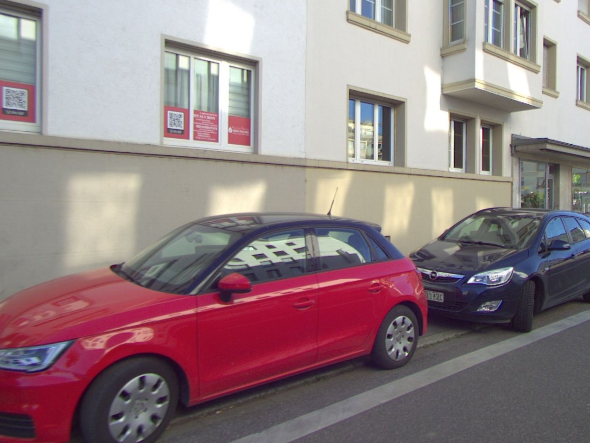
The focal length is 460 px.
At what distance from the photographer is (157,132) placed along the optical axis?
7.15 m

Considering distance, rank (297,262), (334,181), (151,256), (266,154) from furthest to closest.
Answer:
1. (334,181)
2. (266,154)
3. (297,262)
4. (151,256)

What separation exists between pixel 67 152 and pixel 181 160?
5.20ft

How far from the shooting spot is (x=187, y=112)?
25.0ft

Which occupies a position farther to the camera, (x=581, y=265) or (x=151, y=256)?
(x=581, y=265)

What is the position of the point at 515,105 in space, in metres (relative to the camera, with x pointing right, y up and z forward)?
(6.53, 3.28, 13.16)

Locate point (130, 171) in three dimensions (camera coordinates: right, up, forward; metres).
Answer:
(-2.39, 0.71, 6.87)

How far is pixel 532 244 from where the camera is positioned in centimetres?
589

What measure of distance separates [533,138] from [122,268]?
12.7 metres

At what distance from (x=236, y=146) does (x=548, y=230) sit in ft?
16.9

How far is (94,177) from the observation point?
21.6 ft

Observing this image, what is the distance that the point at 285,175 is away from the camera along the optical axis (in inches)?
336

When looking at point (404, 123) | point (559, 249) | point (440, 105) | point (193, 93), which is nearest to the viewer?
point (559, 249)

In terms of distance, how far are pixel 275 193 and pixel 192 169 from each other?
5.42ft

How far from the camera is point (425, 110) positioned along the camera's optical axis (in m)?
11.0

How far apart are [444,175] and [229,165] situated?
6.15 metres

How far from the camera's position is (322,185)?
9085mm

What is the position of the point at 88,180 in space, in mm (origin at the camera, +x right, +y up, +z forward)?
(-2852, 549, 6544)

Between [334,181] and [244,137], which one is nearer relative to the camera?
[244,137]

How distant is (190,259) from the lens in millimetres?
3560

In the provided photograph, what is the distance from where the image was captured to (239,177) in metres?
7.97

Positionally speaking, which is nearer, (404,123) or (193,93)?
(193,93)

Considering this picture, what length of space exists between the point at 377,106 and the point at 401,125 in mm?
2262
